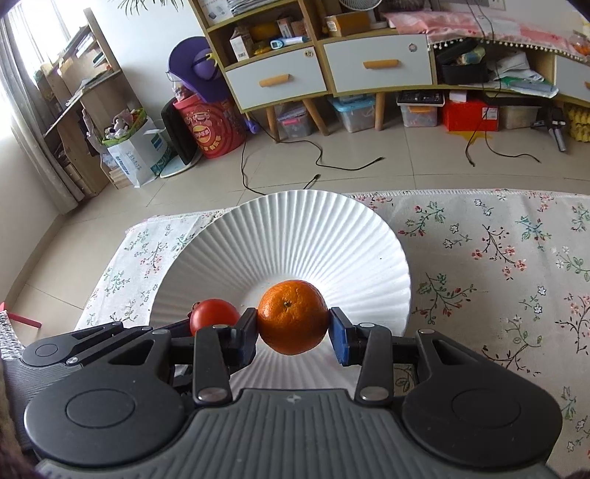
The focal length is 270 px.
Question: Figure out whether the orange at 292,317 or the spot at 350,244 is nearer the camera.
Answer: orange at 292,317

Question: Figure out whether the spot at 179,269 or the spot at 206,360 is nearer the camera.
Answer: spot at 206,360

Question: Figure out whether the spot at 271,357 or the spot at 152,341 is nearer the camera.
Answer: spot at 152,341

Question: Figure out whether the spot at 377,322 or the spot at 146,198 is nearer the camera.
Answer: spot at 377,322

